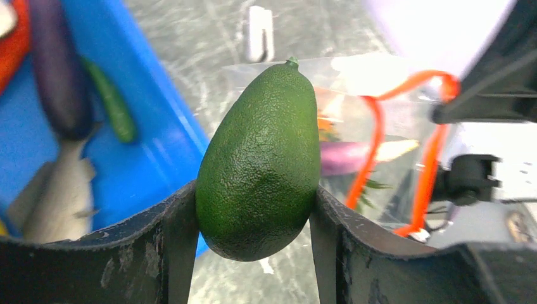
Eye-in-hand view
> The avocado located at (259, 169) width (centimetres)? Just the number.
5.2
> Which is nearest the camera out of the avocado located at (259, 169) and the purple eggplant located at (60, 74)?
avocado
